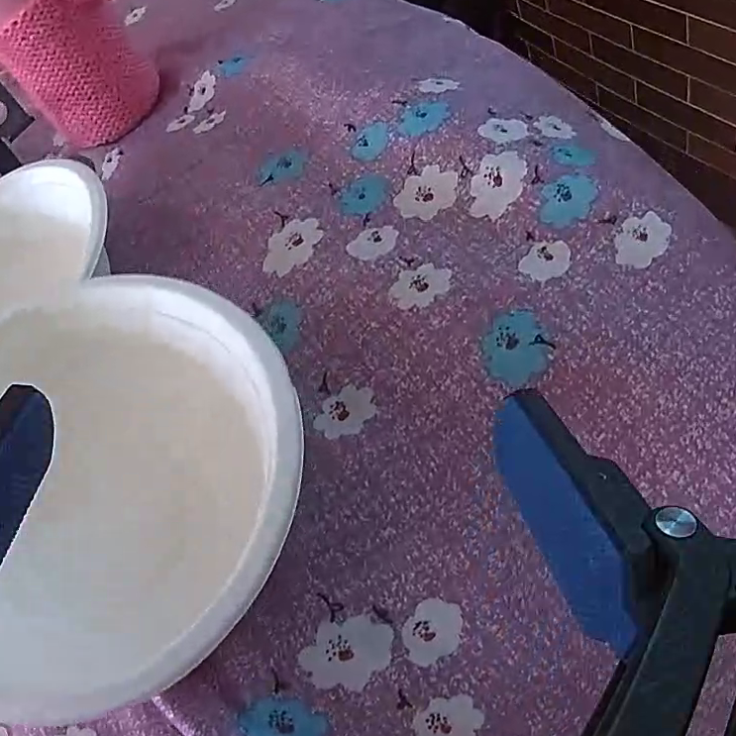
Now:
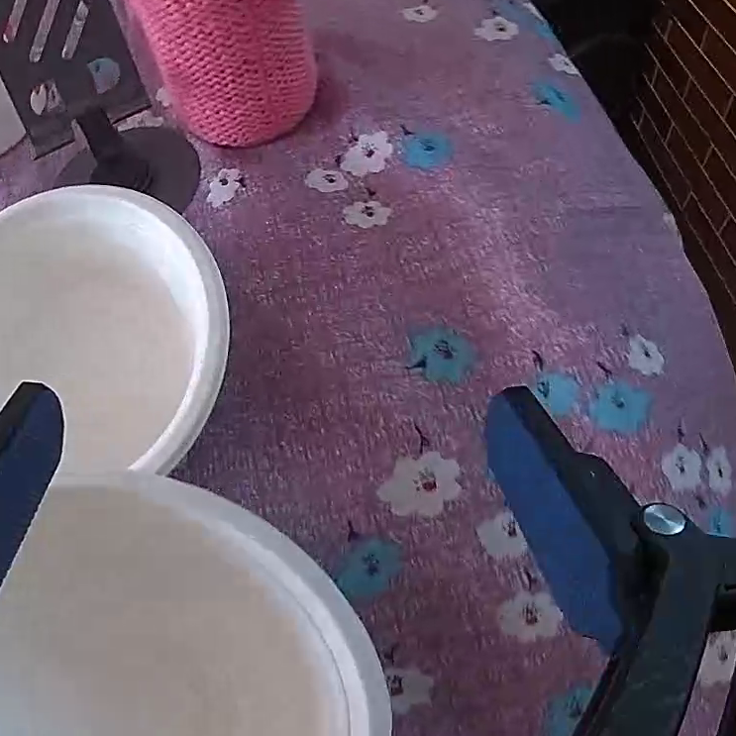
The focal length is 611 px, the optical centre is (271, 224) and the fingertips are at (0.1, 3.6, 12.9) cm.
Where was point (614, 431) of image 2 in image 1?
[426, 133]
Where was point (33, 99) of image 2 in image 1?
out of view
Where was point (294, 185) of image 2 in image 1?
[158, 136]
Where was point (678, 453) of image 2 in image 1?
[493, 123]
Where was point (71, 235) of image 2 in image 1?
[0, 215]
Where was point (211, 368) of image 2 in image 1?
[97, 219]
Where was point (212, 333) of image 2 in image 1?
[98, 204]
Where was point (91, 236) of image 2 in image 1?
[14, 209]
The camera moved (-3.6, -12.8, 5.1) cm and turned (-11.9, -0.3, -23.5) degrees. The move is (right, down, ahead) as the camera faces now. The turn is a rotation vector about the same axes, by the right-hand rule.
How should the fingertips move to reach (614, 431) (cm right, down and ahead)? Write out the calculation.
In image 1: (426, 133)
Lens distortion: too large to triangulate
Depth ≈ 18.3 cm
Right of the camera ≈ 12.2 cm
Down from the camera ≈ 7.3 cm
Offset = (right, down, depth) − fingertips = (12.2, 7.3, 18.3) − (0.1, 3.6, 12.9) = (12.1, 3.7, 5.4) cm
Would the fingertips close on that exact spot? no
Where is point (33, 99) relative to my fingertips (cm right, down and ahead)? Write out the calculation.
In image 1: out of view, so can't triangulate
Depth ≈ 25.4 cm
Right of the camera ≈ -10.6 cm
Down from the camera ≈ -5.6 cm
Offset = (right, down, depth) − fingertips = (-10.6, -5.6, 25.4) − (0.1, 3.6, 12.9) = (-10.7, -9.2, 12.5) cm
Would the fingertips close on that exact spot? no
